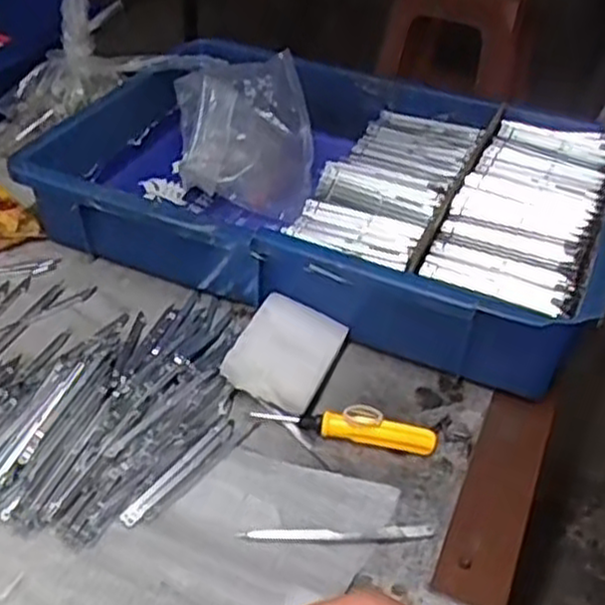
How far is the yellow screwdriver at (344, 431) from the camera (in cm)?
48.6
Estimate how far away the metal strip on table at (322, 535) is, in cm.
43.1
